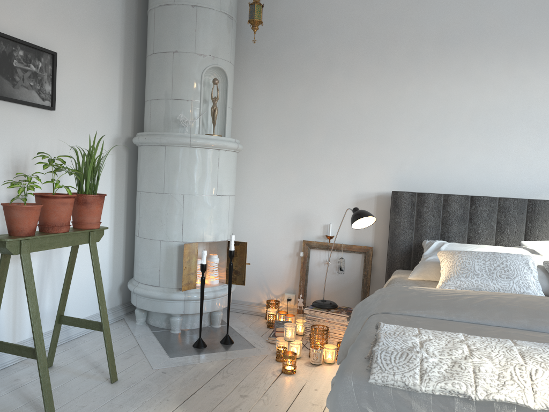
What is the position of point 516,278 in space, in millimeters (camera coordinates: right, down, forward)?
(1231, 323, 2422)

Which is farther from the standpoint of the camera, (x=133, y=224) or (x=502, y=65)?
(x=133, y=224)

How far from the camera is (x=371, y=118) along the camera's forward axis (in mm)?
3447

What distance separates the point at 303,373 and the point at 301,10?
2.58 metres

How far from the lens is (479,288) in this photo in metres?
2.44

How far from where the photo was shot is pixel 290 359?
2.65m

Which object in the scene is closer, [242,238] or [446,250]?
[446,250]

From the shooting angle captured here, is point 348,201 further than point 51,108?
Yes

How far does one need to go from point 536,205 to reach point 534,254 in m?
0.38

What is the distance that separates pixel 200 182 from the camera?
10.4 feet

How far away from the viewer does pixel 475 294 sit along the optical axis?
218 centimetres

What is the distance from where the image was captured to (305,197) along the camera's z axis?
363 centimetres

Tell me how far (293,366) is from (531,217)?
1.76 metres

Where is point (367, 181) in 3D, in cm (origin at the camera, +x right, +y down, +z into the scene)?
(68, -24, 348)

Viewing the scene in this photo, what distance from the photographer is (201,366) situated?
106 inches

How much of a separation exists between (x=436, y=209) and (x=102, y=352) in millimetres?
2299

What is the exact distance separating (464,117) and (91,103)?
2486mm

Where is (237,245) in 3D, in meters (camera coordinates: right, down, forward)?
(-0.26, 0.22, 3.37)

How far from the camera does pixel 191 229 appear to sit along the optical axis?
10.4ft

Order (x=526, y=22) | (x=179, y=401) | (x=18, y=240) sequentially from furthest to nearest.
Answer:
(x=526, y=22)
(x=179, y=401)
(x=18, y=240)

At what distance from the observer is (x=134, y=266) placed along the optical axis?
3.36m

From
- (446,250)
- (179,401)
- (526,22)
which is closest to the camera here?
(179,401)

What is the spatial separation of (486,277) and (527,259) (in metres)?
0.29
